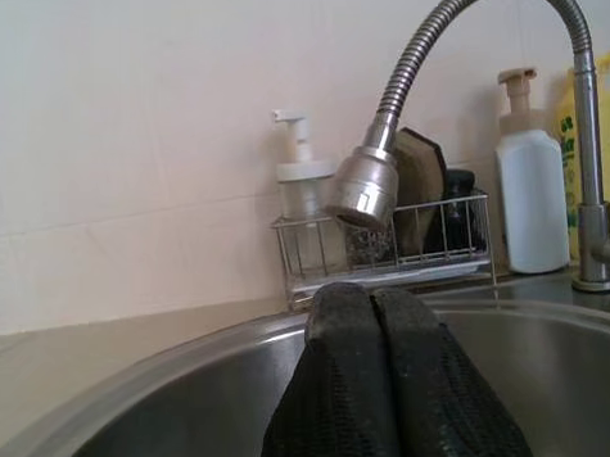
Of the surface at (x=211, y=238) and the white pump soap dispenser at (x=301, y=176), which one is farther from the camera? surface at (x=211, y=238)
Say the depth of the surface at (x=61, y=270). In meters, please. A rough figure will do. 0.59
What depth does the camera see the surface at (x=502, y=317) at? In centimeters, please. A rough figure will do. 42
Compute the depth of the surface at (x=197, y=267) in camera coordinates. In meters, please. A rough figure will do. 0.57
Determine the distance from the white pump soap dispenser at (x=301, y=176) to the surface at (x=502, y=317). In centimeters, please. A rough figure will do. 22
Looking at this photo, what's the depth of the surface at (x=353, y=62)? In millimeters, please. 525
